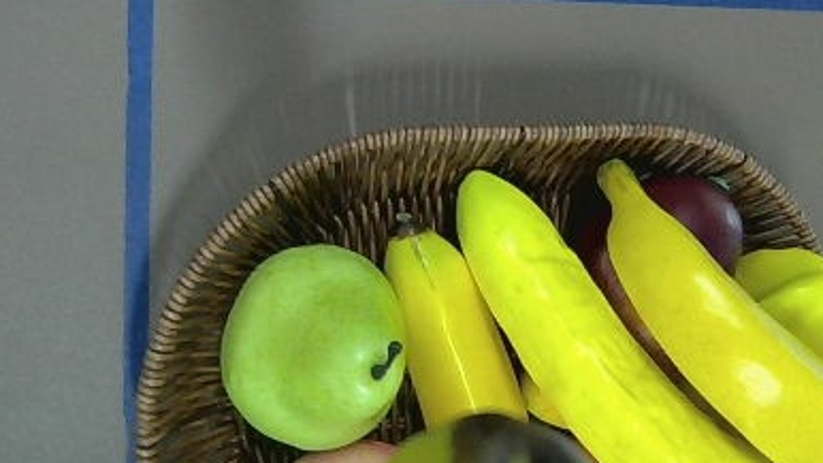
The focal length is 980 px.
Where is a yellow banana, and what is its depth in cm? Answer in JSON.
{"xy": [802, 412], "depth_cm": 32.9}
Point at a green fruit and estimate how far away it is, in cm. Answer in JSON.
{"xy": [314, 338], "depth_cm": 35.4}
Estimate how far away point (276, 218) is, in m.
0.385
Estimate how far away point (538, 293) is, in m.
0.364
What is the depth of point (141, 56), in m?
0.393
